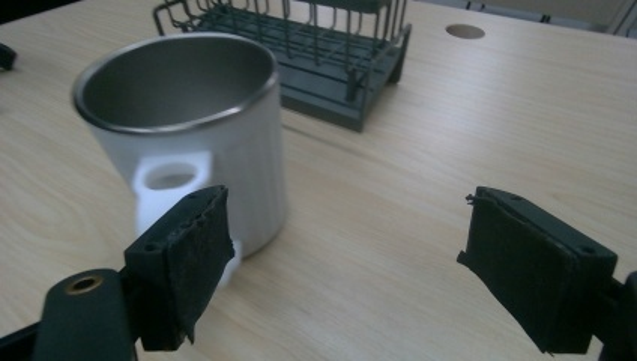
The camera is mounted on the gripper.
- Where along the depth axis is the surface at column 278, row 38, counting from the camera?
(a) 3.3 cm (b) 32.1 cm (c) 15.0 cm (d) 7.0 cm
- (b) 32.1 cm
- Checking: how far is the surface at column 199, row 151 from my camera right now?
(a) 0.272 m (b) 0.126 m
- (b) 0.126 m
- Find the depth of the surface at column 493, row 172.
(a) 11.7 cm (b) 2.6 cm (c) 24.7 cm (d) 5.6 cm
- (c) 24.7 cm
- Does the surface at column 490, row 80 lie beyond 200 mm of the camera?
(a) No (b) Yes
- (b) Yes
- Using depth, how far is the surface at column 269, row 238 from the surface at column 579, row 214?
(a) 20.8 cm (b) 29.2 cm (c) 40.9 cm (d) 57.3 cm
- (a) 20.8 cm
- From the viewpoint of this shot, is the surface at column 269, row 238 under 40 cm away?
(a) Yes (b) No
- (a) Yes
